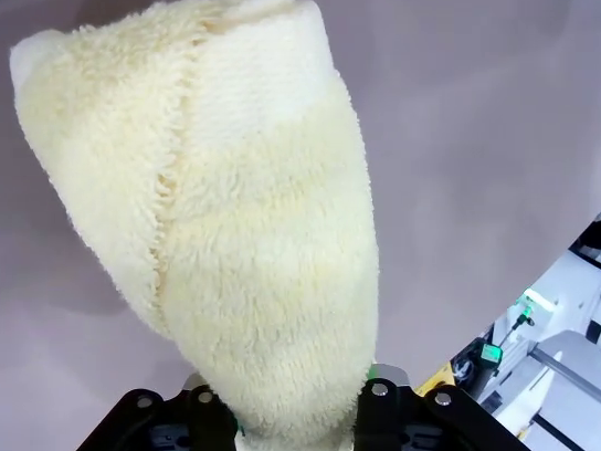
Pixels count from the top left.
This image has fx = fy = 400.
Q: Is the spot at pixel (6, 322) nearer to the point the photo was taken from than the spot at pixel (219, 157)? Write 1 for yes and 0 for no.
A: 0
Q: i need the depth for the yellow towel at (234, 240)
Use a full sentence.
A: The camera sees the yellow towel at (234, 240) at a depth of 3.8 inches.
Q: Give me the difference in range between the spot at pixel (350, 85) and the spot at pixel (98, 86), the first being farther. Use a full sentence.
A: The front-to-back separation from the spot at pixel (98, 86) back to the spot at pixel (350, 85) is 3.3 inches.
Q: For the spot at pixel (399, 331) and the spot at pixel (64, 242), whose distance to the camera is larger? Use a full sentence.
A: Of the spot at pixel (399, 331) and the spot at pixel (64, 242), the more distant from the viewpoint is the spot at pixel (399, 331).
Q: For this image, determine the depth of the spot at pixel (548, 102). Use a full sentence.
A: The spot at pixel (548, 102) has a depth from the camera of 10.1 inches.
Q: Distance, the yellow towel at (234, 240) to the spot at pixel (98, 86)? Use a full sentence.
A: The actual distance between the yellow towel at (234, 240) and the spot at pixel (98, 86) is close to 2.0 inches.
